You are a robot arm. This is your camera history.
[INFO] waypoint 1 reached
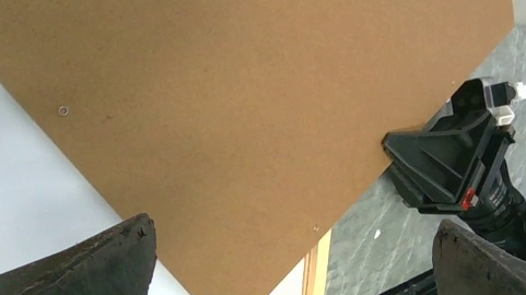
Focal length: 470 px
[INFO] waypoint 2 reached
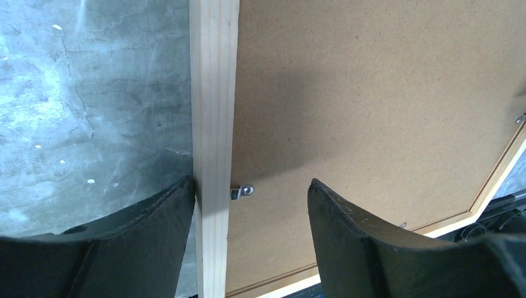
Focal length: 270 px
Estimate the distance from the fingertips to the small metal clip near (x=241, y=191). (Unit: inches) approx. 0.7 inches
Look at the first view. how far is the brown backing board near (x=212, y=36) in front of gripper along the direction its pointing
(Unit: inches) approx. 5.4 inches
